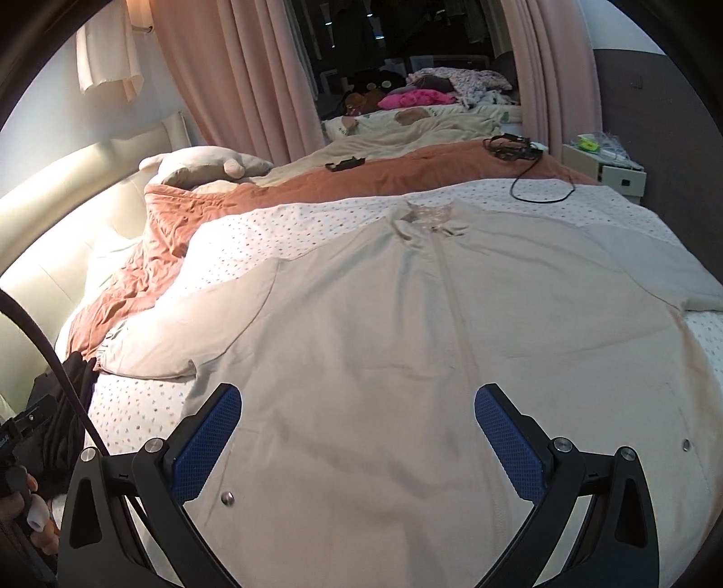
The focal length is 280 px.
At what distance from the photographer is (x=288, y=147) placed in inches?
53.30

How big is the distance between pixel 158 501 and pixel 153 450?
2.3 centimetres

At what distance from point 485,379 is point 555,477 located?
251mm

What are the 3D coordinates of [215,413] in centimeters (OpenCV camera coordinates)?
(-5.0, 3.9, 8.6)

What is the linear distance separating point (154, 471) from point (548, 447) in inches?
4.45

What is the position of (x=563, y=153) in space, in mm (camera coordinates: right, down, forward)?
(1141, -821, 1077)

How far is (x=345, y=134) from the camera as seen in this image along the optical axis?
135.2cm

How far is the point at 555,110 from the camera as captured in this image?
99.0 cm

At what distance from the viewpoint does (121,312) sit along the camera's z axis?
1.925ft

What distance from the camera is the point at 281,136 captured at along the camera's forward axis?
4.368 ft

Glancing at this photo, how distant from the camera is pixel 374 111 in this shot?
59.38 inches

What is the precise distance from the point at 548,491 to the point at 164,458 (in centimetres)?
10.4

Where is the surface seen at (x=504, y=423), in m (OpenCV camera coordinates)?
(0.051, 0.041, 0.081)

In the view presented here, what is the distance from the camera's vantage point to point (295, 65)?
1.063 m

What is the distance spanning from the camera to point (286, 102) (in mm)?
1189

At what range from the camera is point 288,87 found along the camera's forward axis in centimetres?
113.2

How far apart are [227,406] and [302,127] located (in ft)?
5.112
